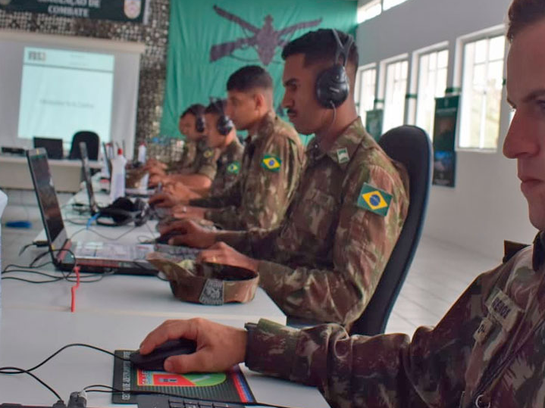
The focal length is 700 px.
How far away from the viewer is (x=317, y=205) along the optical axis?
1992 mm

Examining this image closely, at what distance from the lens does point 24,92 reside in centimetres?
975

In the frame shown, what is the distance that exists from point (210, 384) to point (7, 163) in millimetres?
6407

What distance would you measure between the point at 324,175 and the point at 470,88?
5550 mm

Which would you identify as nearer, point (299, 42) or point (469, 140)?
point (299, 42)

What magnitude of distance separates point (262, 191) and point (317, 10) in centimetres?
783

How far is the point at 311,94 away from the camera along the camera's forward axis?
2171mm

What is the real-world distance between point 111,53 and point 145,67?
19.9 inches

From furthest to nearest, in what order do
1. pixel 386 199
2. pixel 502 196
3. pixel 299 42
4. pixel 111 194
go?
1. pixel 502 196
2. pixel 111 194
3. pixel 299 42
4. pixel 386 199

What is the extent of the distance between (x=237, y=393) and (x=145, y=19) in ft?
31.2

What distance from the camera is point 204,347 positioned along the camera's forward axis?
111 centimetres

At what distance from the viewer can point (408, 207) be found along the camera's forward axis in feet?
5.83

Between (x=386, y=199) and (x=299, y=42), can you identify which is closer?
(x=386, y=199)

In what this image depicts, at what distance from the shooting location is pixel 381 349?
1.10 m

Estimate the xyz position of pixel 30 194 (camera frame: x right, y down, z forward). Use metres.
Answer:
(-2.94, -0.12, 8.68)

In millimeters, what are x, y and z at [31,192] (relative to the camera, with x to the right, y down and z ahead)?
(-2810, -140, 8337)

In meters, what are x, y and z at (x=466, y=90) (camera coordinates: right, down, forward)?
(2.03, -1.19, 7.12)

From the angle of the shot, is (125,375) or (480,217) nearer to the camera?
(125,375)

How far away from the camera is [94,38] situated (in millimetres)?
9840

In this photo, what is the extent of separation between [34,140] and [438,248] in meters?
4.80

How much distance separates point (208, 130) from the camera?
493 centimetres

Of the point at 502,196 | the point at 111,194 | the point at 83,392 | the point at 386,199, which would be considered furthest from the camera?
the point at 502,196

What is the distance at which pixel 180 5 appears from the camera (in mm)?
9941
